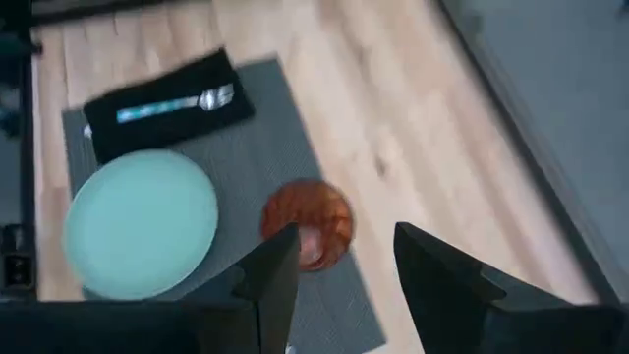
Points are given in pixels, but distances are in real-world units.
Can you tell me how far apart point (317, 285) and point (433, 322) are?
37.5cm

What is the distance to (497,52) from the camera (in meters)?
0.617

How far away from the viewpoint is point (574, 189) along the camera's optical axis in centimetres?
52.6

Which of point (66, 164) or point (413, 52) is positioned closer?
point (66, 164)

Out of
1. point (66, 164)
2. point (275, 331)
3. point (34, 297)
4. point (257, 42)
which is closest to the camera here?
point (275, 331)

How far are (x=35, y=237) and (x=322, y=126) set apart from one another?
0.440m

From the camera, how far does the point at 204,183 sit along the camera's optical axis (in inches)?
17.65

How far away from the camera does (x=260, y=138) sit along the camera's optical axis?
1.662 feet

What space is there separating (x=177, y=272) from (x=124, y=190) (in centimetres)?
14.3

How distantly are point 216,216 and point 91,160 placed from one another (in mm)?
222

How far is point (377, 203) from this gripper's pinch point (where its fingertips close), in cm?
38.1

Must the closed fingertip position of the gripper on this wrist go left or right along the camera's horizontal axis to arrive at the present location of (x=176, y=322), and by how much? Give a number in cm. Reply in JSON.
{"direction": "left", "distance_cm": 2.6}

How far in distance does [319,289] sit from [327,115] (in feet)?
0.889

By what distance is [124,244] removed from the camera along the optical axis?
1.425ft

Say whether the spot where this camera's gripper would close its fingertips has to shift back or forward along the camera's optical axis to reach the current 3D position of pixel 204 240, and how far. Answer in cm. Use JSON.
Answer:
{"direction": "forward", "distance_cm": 32.4}

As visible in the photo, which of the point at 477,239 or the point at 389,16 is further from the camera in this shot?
the point at 389,16

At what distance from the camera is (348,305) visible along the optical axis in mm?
430

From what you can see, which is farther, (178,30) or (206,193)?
(178,30)

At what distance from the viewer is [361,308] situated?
0.430 metres

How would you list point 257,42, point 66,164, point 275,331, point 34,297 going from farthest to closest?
point 257,42 → point 66,164 → point 34,297 → point 275,331

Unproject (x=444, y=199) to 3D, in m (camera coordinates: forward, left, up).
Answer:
(0.488, -0.198, -0.030)

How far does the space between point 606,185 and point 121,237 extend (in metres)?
0.767

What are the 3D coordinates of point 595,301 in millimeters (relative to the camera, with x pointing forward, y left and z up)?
(448, -396, -172)

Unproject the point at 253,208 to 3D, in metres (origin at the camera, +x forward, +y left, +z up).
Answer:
(0.468, 0.090, -0.043)

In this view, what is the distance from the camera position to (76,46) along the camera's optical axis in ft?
1.798

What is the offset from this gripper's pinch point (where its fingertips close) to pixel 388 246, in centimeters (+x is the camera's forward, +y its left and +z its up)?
(35.1, -9.5, -7.7)

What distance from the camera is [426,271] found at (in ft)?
0.268
